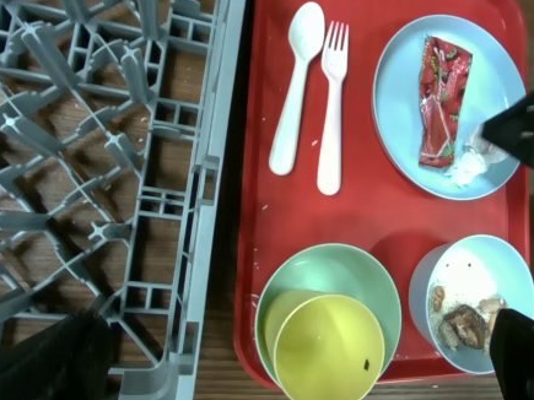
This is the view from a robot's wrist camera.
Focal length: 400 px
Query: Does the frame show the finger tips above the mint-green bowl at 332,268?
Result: no
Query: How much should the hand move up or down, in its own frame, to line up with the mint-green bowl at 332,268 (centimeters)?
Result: down 13.8
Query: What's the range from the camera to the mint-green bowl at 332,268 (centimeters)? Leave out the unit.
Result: 34.0
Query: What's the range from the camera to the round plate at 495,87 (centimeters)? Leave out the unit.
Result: 42.3
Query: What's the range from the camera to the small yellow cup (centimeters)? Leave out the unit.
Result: 32.4
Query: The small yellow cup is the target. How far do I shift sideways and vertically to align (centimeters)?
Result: right 1.8; down 17.6
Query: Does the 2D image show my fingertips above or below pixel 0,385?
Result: above
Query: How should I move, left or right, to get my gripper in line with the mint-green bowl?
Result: right
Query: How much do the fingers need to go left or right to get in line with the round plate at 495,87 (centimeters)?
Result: right 20.7
